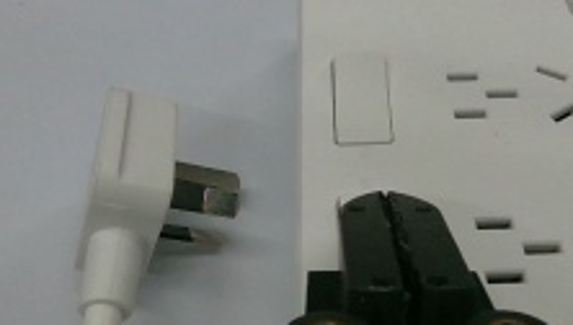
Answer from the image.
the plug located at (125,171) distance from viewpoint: 11.8 cm
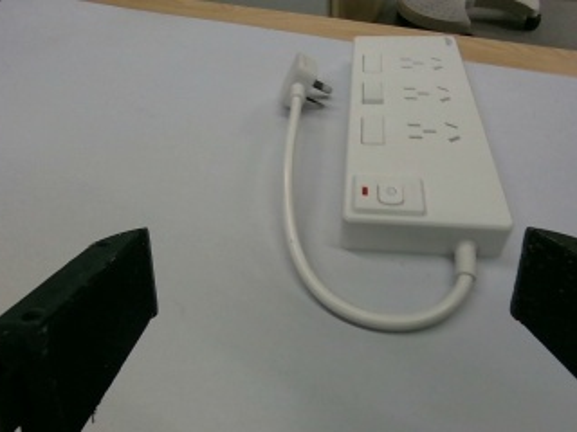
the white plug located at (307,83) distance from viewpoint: 28.9 cm
